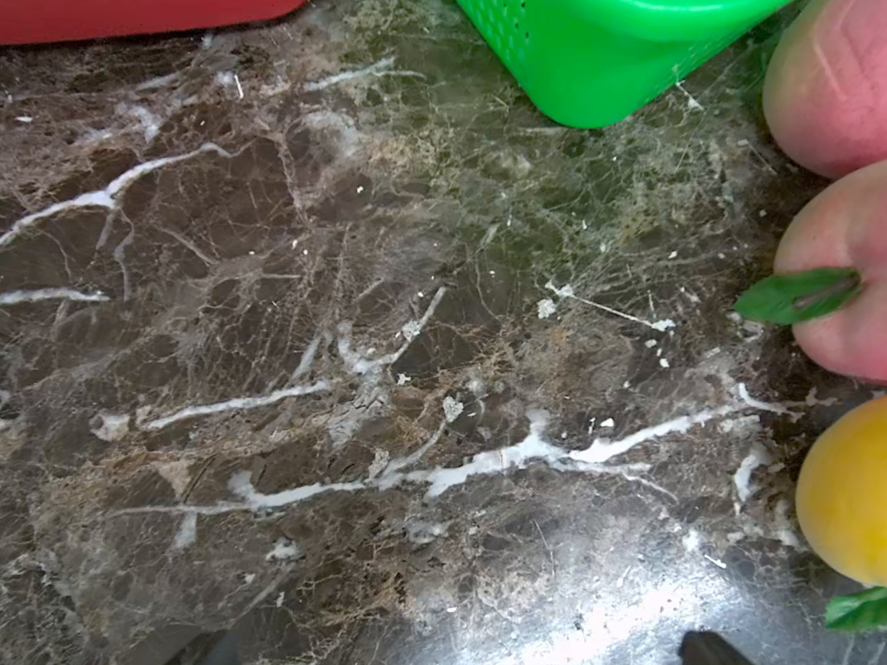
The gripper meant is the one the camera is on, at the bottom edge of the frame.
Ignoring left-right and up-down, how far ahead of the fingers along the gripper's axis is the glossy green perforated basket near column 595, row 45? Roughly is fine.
0.14 m
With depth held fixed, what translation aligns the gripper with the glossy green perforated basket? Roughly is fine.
Right by 0.05 m and up by 0.12 m
